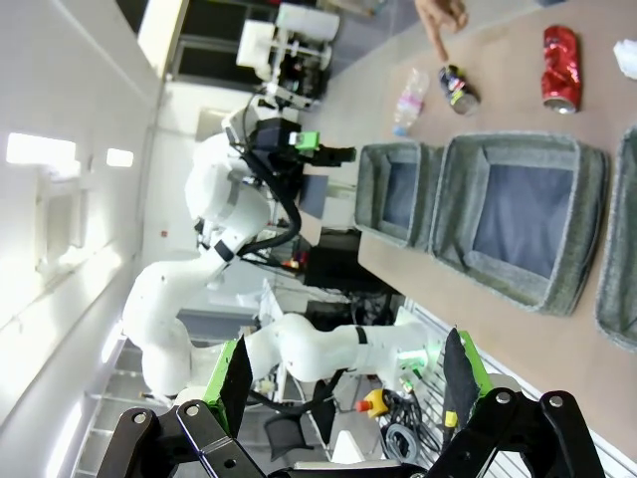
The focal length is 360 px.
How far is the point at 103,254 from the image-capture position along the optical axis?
3692mm

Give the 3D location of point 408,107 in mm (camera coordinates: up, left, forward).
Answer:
(337, -221, 818)

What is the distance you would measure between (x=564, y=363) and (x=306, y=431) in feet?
8.732

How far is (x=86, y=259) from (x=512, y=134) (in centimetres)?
369.8

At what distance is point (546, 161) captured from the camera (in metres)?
0.453

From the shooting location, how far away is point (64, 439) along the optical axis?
223.3cm

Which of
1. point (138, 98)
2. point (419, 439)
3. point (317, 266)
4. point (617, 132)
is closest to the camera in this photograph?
point (617, 132)

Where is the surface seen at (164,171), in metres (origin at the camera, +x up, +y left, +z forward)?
(1.275, 2.552, 5.721)

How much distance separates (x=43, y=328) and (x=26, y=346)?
0.304 m

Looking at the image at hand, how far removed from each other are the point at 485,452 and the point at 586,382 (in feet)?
1.376

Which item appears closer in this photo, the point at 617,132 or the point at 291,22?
the point at 617,132

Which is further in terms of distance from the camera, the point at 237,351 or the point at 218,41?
the point at 218,41

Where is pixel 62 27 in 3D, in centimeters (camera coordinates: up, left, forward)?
(158.3, 182.8, 180.5)

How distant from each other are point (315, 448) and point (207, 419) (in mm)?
2727

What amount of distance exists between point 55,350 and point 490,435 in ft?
10.689

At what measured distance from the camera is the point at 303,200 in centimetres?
225.6

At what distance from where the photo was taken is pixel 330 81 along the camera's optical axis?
483.7 centimetres

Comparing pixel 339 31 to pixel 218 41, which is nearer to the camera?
pixel 339 31

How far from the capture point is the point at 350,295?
114.48 inches

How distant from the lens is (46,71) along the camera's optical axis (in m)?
1.789

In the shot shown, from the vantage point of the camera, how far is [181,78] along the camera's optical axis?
214.09 inches

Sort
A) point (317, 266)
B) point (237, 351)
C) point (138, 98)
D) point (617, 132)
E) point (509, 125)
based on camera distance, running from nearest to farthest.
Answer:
1. point (237, 351)
2. point (617, 132)
3. point (509, 125)
4. point (317, 266)
5. point (138, 98)

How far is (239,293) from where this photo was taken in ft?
9.678
